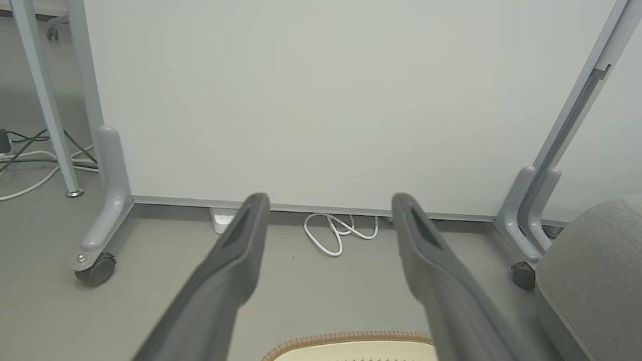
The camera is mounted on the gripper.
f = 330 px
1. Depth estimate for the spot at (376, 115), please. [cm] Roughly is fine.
The spot at (376, 115) sits about 68 cm away.
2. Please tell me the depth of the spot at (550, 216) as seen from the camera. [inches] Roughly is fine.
That's 35 in.
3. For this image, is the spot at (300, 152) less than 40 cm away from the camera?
no
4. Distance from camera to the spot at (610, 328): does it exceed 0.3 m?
yes
